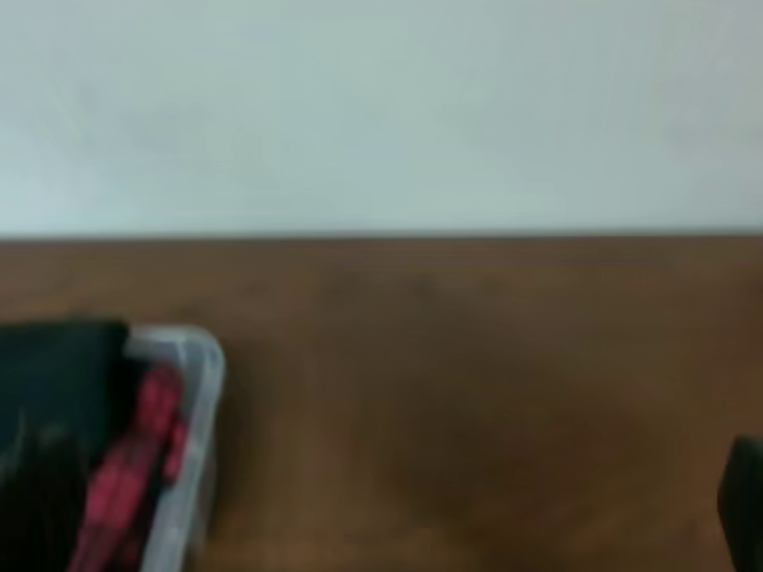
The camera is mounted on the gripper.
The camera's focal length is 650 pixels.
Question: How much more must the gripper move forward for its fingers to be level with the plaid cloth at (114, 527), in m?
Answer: 0.176

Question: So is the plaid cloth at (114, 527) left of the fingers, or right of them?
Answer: left

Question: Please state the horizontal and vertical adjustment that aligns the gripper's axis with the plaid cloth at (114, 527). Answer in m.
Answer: left 0.155, down 0.207

